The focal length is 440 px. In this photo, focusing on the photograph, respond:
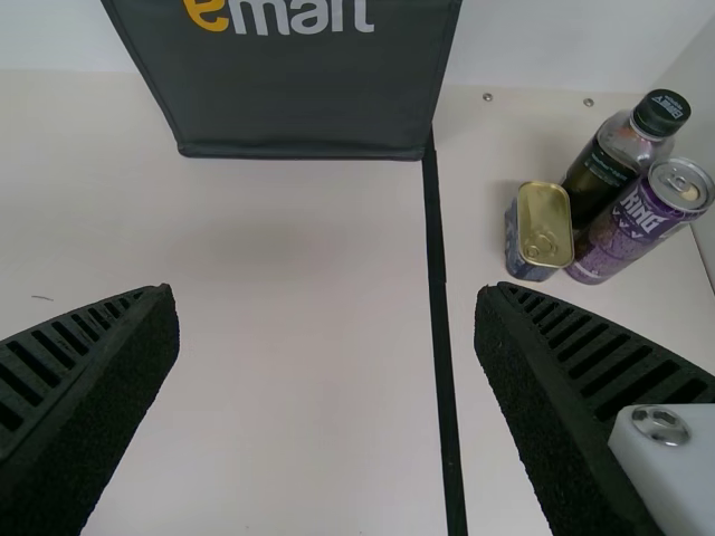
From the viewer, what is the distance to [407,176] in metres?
0.53

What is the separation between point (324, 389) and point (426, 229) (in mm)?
209

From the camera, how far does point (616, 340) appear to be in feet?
0.28

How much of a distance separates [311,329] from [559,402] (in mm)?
380

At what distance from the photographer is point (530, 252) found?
0.44 m

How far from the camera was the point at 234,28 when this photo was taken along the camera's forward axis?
0.35 m

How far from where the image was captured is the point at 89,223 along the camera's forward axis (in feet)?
1.57

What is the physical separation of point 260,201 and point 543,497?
464mm

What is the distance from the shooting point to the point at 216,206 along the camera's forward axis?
0.50 meters

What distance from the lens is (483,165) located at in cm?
54.0

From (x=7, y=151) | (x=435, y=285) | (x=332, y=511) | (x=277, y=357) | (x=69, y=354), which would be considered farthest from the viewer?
(x=7, y=151)

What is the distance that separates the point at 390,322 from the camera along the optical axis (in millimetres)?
449

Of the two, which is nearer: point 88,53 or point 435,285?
point 435,285

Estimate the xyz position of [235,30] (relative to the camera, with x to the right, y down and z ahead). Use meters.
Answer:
(-0.101, -0.194, 0.356)

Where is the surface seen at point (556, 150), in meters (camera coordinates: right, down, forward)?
(0.253, -0.150, 0.557)

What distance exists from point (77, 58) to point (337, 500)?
609 mm

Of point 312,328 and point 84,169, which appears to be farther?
point 84,169

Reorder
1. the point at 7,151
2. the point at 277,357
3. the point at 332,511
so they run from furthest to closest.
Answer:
1. the point at 7,151
2. the point at 277,357
3. the point at 332,511

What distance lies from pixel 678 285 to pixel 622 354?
1.669ft

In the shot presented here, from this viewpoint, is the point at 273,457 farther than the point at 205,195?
No

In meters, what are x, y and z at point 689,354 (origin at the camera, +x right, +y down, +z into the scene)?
(0.344, 0.091, 0.451)

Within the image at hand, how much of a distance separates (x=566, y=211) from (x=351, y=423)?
1.016 feet

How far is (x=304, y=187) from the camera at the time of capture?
1.685 ft
